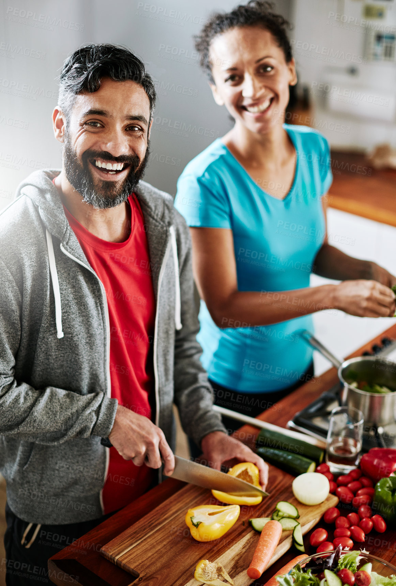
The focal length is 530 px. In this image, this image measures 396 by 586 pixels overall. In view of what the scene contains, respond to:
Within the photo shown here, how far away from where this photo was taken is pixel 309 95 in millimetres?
2949

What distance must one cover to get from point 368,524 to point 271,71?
1.09m

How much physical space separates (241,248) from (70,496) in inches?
29.5

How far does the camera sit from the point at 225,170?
1.41 metres

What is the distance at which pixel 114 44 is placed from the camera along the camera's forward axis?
1.02 m

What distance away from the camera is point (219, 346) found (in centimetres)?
157

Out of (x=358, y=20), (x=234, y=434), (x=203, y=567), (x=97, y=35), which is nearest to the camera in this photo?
(x=203, y=567)

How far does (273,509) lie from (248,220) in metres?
0.73

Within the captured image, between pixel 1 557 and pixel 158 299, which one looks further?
pixel 1 557

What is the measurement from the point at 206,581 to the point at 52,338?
514 mm

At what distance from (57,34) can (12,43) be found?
3.6 inches

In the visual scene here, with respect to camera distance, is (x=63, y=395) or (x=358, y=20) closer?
(x=63, y=395)

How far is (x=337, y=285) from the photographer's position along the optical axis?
1.48 m

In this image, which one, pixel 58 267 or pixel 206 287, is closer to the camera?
pixel 58 267

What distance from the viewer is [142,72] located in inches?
39.3

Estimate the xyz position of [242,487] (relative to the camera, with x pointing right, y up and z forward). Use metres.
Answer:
(0.09, -0.40, 1.09)

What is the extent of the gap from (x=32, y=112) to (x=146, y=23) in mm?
400

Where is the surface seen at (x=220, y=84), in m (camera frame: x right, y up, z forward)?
(0.06, 0.55, 1.38)

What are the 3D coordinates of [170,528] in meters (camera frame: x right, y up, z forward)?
(-0.05, -0.46, 1.03)

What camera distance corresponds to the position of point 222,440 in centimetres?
124

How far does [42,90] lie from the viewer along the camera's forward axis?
1.03 m

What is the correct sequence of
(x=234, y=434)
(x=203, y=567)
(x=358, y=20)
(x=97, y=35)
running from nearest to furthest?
1. (x=203, y=567)
2. (x=97, y=35)
3. (x=234, y=434)
4. (x=358, y=20)

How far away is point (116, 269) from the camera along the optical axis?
1.10 metres
